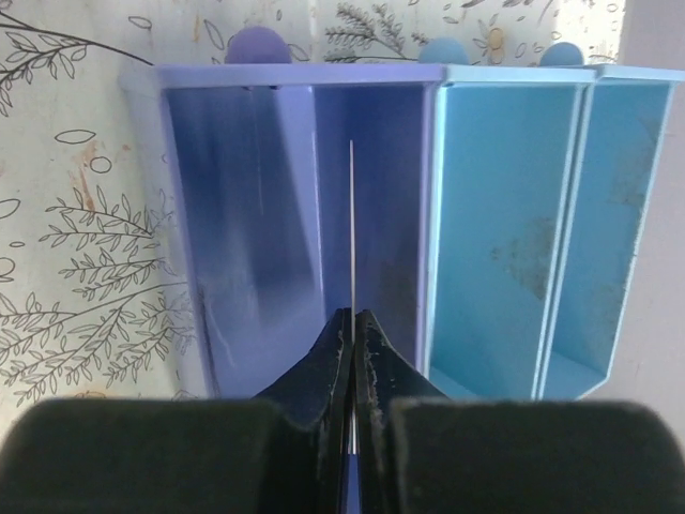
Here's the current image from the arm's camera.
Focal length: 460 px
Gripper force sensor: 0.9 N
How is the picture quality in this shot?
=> Fairly clear but slightly soft, with even lighting
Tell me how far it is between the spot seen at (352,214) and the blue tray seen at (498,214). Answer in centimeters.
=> ~7.3 centimetres.
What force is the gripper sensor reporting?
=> 0.9 N
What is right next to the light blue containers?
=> A purple container sits right beside the light blue ones.
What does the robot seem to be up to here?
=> It seems to be holding a thin, pale object over a purple bin, perhaps to put it in or take it out.
